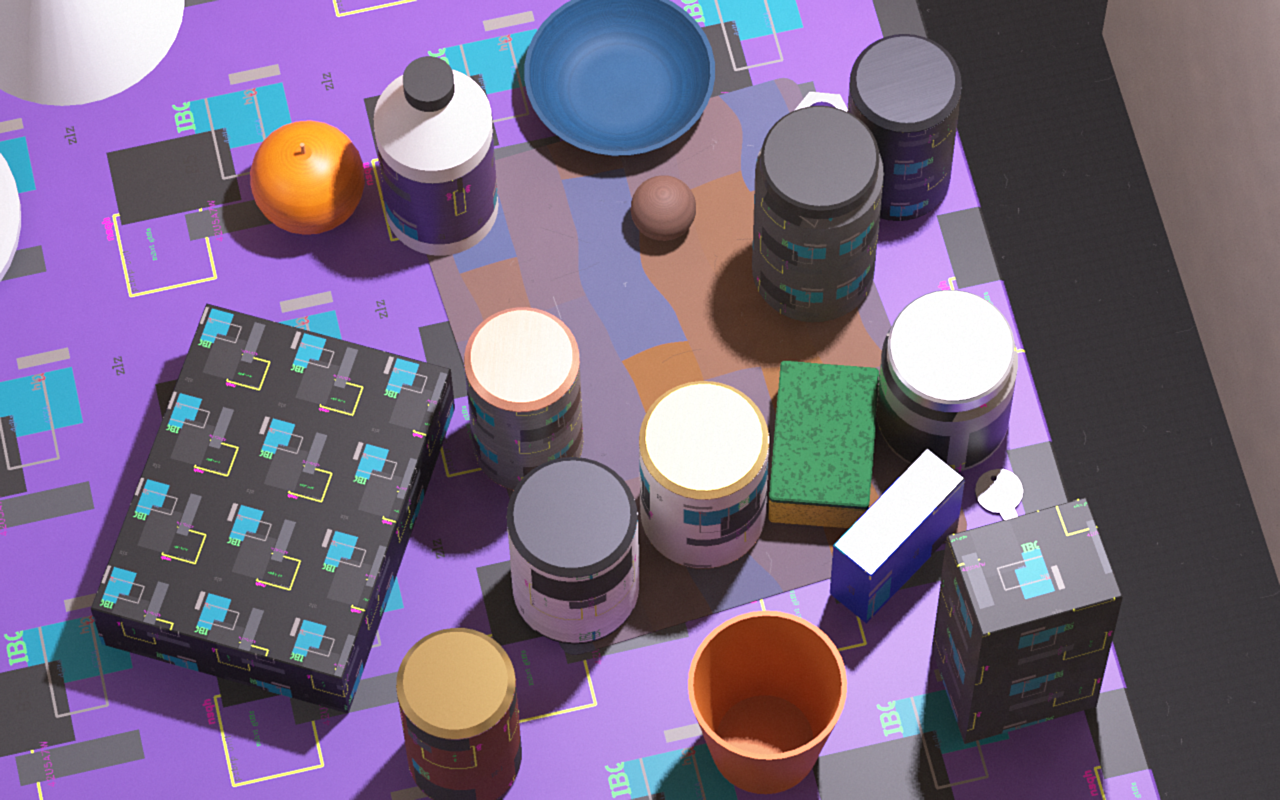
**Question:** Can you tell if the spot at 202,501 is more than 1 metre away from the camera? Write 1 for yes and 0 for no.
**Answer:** 1

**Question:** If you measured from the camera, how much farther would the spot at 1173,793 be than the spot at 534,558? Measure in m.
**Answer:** 0.90

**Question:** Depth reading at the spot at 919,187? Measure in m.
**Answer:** 2.67

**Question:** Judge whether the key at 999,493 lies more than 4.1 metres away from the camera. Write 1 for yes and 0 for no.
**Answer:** 0

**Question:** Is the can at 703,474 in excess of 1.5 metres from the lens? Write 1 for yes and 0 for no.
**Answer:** 1

